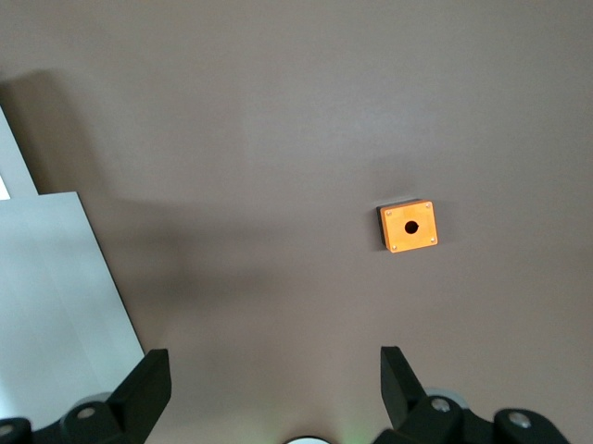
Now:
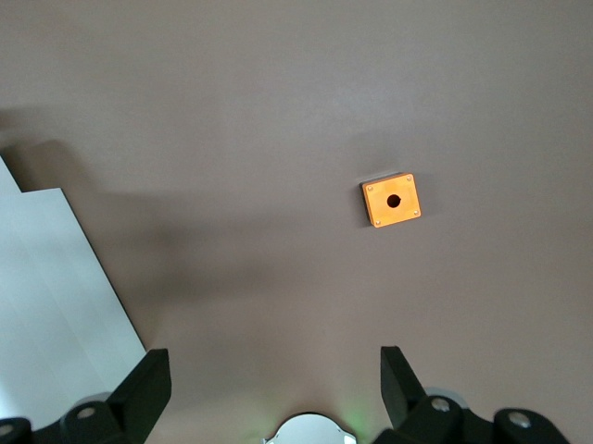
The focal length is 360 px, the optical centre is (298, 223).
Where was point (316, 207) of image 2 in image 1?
[331, 228]
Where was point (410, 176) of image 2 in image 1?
[430, 203]
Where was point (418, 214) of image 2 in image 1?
[435, 241]
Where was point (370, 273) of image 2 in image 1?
[380, 297]
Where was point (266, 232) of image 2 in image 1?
[279, 249]
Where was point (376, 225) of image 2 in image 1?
[392, 250]
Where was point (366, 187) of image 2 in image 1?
[385, 211]
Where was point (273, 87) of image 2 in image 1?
[298, 106]
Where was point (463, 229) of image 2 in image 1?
[477, 260]
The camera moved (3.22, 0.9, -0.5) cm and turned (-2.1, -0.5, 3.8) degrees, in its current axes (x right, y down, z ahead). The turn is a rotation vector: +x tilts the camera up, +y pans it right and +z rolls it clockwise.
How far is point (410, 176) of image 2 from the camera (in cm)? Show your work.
Match in image 1: (430, 203)
Lens distortion: small
With the camera's turn undone = (430, 203) rotated by (2.1, 0.5, -3.8) degrees = (432, 181)
Disparity in x = 432 - 410 = 22 px
Pixels from centre = 432 - 298 = 134 px
Depth = (focal length * move right - pixels from centre * move ahead) / disparity = (360 * 3.22 - 134 * (-0.5)) / 22 = (1159.2 - (-67)) / 22 = 1226.2 / 22 = 55.7 cm
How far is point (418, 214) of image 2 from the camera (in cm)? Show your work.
Match in image 1: (435, 241)
Lens distortion: small
With the camera's turn undone = (435, 241) rotated by (2.1, 0.5, -3.8) degrees = (439, 219)
Disparity in x = 439 - 418 = 21 px
Pixels from centre = 439 - 298 = 141 px
Depth = (focal length * move right - pixels from centre * move ahead) / disparity = (360 * 3.22 - 141 * (-0.5)) / 21 = (1159.2 - (-70.5)) / 21 = 1229.7 / 21 = 58.6 cm
